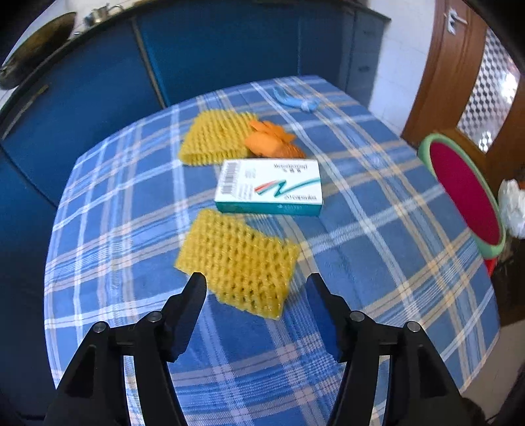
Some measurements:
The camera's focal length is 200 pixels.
Q1. Across the image, toward the yellow sponge seen at column 246, row 268, which way does the blue checked cloth seen at column 389, row 243 need to go? Left or right?
A1. Left.

Q2. Suppose the fingers open to 9cm. Is the yellow sponge seen at column 246, row 268 too wide to slip between them?
A2. No.

